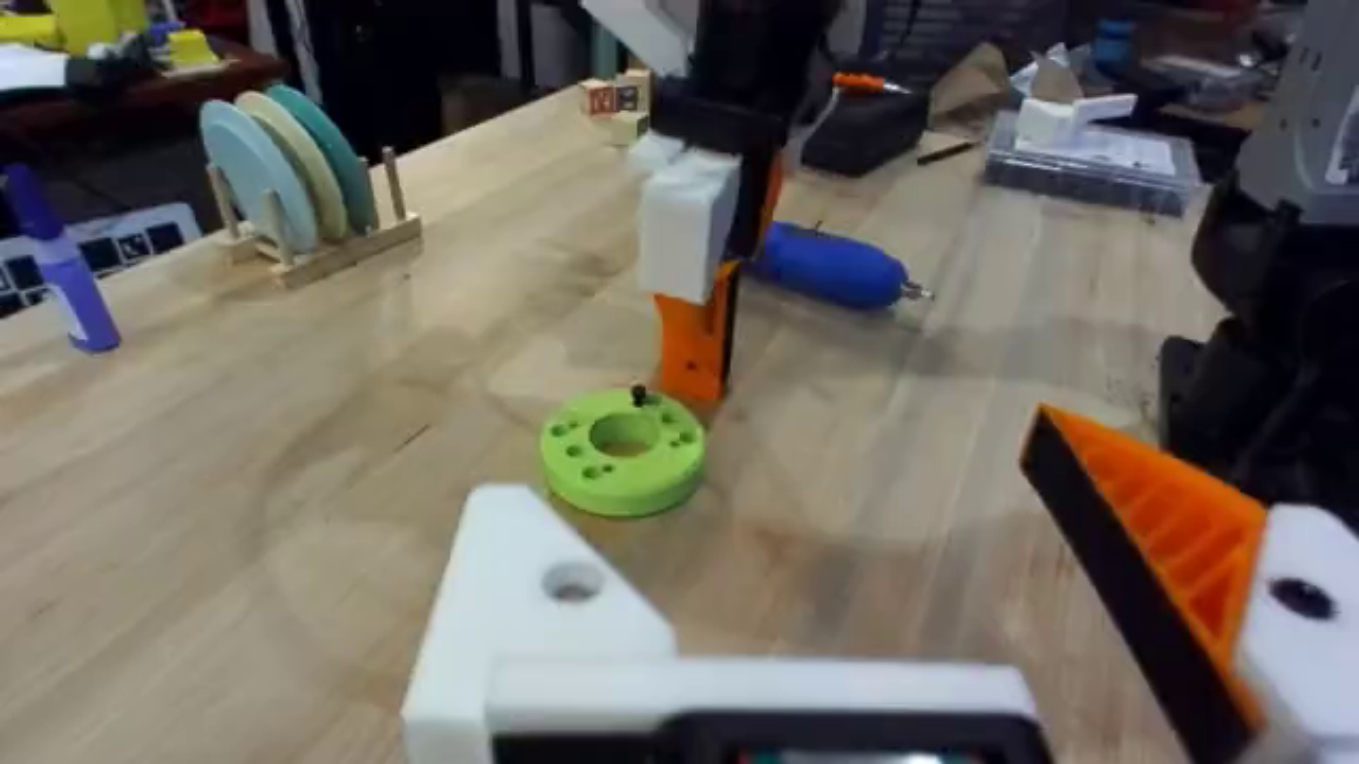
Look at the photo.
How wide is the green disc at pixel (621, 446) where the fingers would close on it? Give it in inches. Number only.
3.3

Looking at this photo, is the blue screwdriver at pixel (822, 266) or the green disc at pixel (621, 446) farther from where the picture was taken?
blue screwdriver

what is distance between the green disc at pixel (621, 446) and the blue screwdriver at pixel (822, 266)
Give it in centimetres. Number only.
22.4

